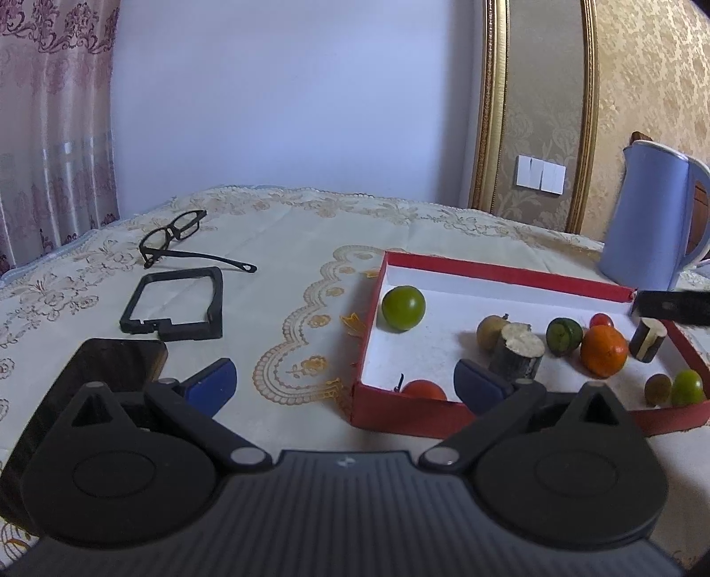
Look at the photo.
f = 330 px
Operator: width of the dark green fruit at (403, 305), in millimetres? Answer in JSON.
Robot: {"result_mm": 35}
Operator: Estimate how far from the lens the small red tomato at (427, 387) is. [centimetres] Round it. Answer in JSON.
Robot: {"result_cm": 17}
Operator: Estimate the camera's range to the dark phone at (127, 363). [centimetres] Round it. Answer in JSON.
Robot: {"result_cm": 19}
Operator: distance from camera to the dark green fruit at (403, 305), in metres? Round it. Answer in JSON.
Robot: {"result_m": 0.25}
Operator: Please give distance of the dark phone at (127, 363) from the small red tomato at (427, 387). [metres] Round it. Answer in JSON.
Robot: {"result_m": 0.19}
